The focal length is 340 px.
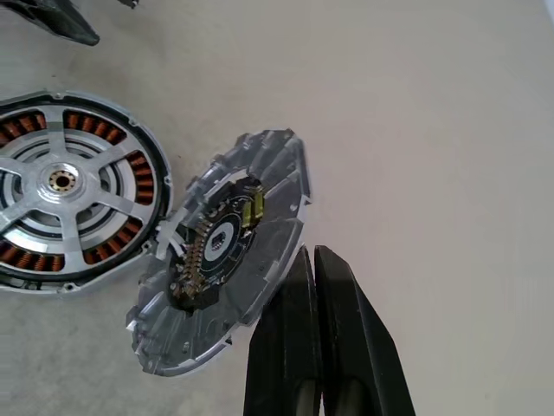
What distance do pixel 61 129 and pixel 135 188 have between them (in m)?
0.042

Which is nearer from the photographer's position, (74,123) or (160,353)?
(160,353)

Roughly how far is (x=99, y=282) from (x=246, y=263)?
0.104m

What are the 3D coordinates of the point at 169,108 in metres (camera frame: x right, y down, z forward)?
(-0.064, -0.061, 0.210)

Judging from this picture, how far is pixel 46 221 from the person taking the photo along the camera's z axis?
0.493ft

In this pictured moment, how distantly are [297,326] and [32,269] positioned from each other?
0.441 ft

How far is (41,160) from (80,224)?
3.3 cm

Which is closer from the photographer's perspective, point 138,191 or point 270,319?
point 270,319

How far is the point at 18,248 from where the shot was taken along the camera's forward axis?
0.144 m

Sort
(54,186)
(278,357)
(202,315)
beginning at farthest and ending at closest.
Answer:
(54,186) → (202,315) → (278,357)

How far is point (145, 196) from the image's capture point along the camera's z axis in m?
0.169

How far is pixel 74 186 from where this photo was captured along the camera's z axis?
152 mm

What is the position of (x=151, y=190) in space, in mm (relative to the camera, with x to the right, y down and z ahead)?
(-61, -9, 170)

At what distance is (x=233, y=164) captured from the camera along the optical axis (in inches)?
4.89

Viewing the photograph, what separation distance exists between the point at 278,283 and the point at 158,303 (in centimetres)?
6.1

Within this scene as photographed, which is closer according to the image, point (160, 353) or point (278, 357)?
point (278, 357)

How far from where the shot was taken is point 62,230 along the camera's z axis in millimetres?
149

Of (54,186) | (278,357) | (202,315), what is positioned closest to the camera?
(278,357)

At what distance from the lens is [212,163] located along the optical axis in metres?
0.130

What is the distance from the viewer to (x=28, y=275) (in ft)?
0.467

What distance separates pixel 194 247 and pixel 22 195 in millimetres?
87

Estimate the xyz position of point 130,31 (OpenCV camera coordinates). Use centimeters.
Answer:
(-9.0, -11.1, 21.1)

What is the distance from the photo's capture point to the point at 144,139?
0.565 feet
